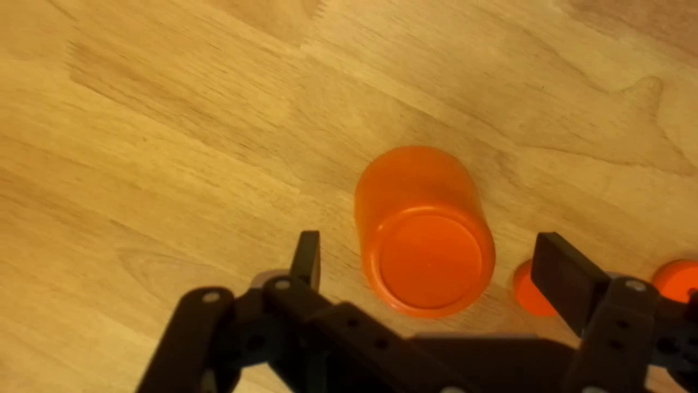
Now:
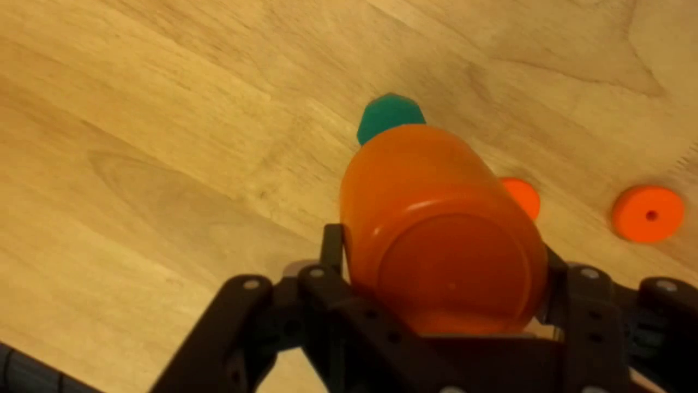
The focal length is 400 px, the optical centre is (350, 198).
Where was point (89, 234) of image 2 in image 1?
[118, 329]
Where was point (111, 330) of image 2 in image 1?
out of view
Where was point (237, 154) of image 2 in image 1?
[267, 245]
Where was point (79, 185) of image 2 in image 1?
[107, 282]
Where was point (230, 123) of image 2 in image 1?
[259, 217]
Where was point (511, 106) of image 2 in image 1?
[543, 190]
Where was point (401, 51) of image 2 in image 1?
[429, 142]
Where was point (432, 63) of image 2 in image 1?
[461, 152]
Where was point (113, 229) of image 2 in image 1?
[143, 322]
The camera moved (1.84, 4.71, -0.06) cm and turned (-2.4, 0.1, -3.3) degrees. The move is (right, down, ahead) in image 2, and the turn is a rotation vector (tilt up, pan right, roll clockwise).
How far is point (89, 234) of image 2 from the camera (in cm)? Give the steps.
Match in image 1: (118, 329)
Lens distortion: small
Without the rotation = (118, 329) rotated by (2.4, -0.1, 3.3) degrees = (113, 297)
Parallax in y = 297 - 234 = 63 px
Pixels from centre = 297 - 198 = 99 px
Depth = (focal length * move down - pixels from centre * move ahead) / parallax = (400 * 4.71 - 99 * (-0.06)) / 63 = (1884 - (-5.94)) / 63 = 1889.94 / 63 = 30.0 cm
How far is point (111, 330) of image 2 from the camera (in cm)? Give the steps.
Match in image 1: out of view, so can't triangulate
Estimated depth ~ 32.4 cm
